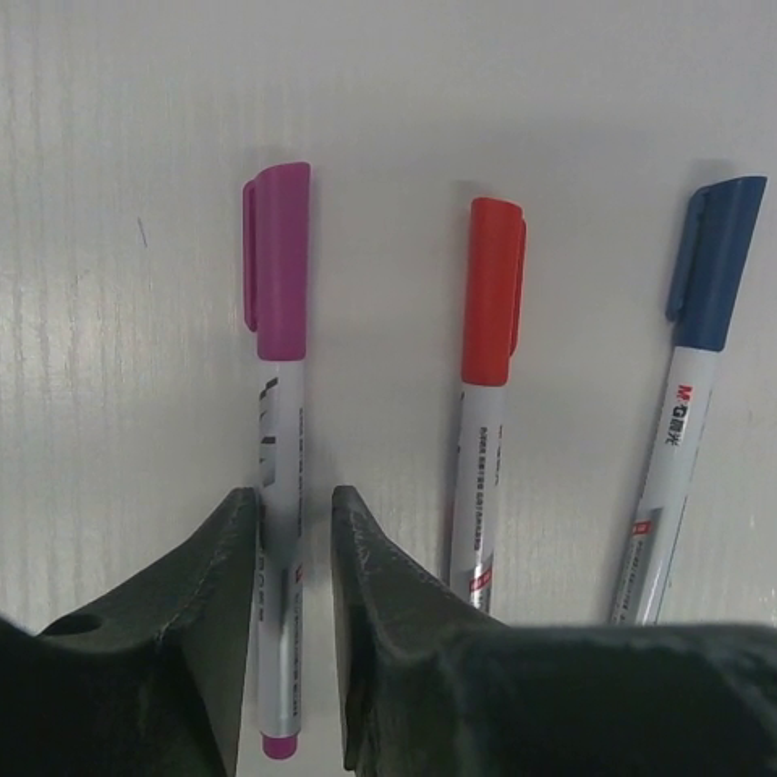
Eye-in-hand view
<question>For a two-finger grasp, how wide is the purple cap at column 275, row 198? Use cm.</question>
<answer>1.4</answer>
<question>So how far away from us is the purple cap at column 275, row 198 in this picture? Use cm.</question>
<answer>13.0</answer>
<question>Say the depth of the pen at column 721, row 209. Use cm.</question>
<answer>14.6</answer>
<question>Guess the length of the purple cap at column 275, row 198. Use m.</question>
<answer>0.041</answer>
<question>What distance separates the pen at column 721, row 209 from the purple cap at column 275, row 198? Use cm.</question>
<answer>10.4</answer>
